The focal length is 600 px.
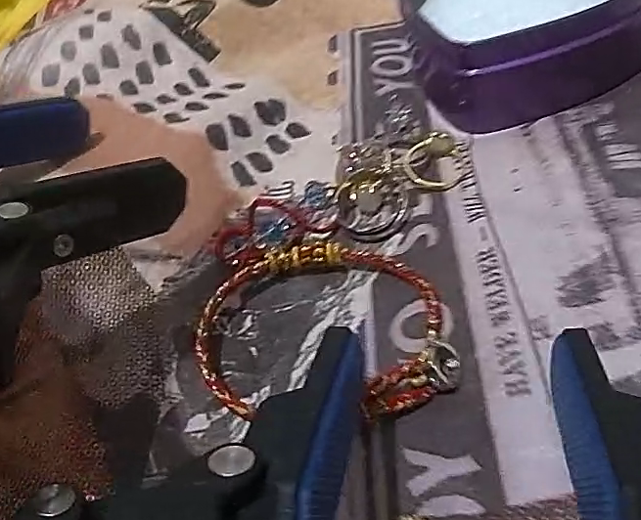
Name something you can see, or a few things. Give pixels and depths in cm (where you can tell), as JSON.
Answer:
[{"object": "red-and-gold cord bracelet", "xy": [322, 325]}, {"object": "clasp", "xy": [390, 179], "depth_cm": 18.6}]

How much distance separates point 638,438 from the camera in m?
0.078

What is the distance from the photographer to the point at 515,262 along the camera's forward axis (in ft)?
0.492

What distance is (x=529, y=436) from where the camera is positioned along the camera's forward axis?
0.118 metres

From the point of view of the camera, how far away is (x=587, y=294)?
0.136 meters

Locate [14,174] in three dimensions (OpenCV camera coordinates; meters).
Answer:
(-0.097, -0.023, 0.170)

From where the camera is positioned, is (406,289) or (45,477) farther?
(406,289)

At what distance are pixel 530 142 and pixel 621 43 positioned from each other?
50 millimetres

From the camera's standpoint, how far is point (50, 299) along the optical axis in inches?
6.06

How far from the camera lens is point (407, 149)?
194mm

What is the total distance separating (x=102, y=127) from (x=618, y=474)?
185 millimetres

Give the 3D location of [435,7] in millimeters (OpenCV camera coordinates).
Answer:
(42, -97, 216)

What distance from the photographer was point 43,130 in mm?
167

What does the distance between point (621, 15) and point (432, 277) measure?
0.363 ft

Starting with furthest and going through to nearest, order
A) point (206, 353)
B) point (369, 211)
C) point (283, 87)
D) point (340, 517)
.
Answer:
point (283, 87), point (369, 211), point (206, 353), point (340, 517)

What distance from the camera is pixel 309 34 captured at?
0.825 ft

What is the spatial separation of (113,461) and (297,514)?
0.071 metres

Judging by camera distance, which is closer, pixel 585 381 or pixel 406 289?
pixel 585 381
